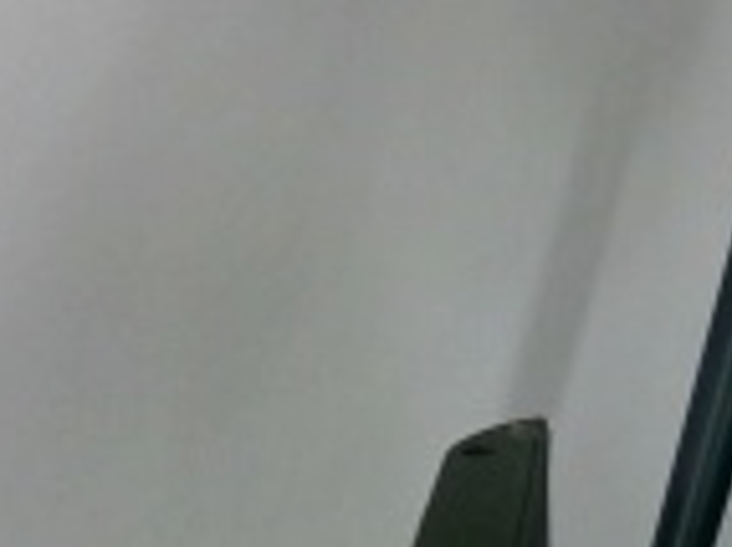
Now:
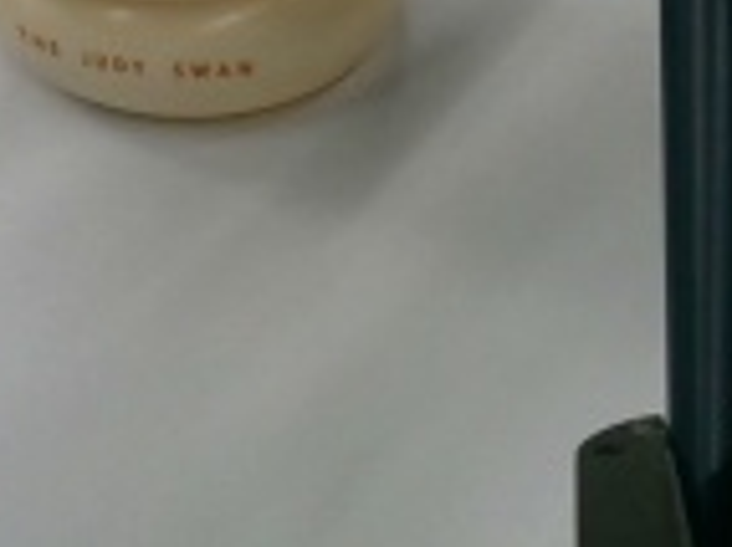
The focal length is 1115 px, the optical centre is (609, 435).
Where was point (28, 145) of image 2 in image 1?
out of view
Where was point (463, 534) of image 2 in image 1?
[289, 217]
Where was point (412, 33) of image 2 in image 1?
out of view
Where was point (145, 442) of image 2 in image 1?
out of view
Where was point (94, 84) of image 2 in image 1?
out of view
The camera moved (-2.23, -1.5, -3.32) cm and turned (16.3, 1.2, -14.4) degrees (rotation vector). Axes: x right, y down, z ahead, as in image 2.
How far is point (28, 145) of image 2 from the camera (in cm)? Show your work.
In image 1: out of view, so can't triangulate
Depth by eye: about 25.7 cm
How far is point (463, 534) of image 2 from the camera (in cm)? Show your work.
In image 1: (289, 217)
Lens distortion: small
With the camera's turn undone = (289, 217) rotated by (-16.3, -1.2, 14.4) degrees = (296, 459)
Disparity in x = 296 - 463 = -167 px
Pixels from centre = 296 - 609 = -313 px
Depth = (focal length * move right - pixels from centre * move ahead) / disparity = (1115 * (-2.23) - (-313) * (-3.32)) / (-167) = (-2486.45 - 1039.16) / (-167) = -3525.61 / (-167) = 21.1 cm
